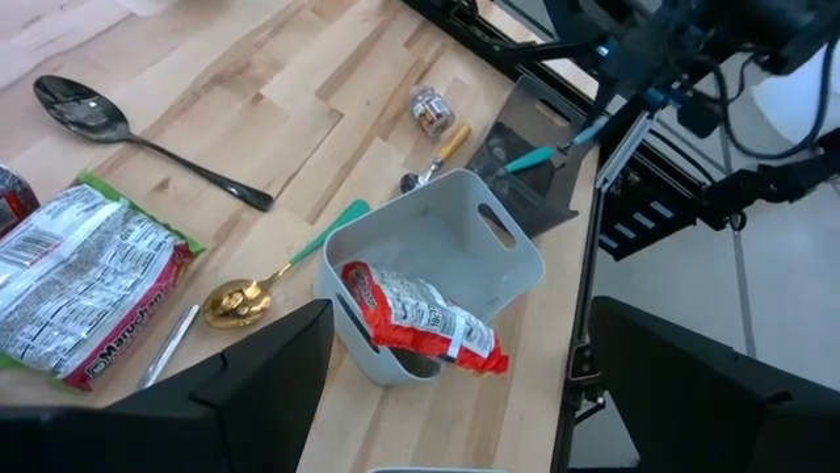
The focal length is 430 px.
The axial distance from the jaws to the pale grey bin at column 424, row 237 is 34.4 cm.
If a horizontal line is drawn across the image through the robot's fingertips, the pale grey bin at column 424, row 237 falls above it.
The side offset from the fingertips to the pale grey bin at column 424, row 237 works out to 1.0 cm left.
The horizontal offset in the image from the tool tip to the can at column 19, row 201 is 29.3 cm left.
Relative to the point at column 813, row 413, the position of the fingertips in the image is higher.
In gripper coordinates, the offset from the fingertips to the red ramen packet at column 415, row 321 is 1.7 cm left, 10.1 cm down and 16.7 cm forward.
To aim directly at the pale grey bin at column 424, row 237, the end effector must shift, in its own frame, down.
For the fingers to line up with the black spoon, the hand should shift 29.8 cm left.
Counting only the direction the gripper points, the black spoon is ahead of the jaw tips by 26.4 cm.
